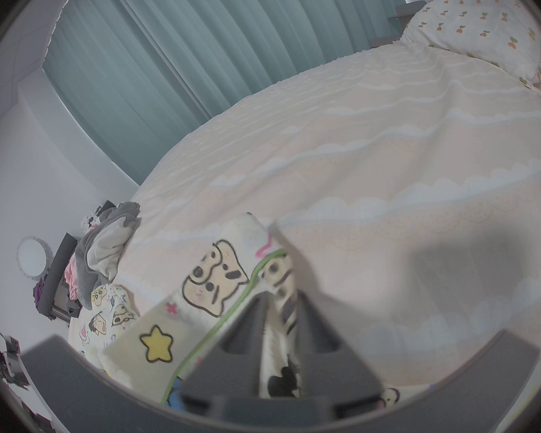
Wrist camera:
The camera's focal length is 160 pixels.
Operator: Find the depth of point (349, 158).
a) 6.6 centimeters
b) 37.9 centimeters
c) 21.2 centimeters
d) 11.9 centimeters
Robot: d
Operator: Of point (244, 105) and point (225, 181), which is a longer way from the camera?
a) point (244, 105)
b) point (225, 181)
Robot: a
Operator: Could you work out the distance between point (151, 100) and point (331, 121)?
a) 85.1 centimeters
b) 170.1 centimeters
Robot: b
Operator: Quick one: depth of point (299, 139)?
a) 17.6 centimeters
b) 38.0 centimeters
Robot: a
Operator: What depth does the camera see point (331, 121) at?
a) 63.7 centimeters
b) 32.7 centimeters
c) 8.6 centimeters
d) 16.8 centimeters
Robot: d
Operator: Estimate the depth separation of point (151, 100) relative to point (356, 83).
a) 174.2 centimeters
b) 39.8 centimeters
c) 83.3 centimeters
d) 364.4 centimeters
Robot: c
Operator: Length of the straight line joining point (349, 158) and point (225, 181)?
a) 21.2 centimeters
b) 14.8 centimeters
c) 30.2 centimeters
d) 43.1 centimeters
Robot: b
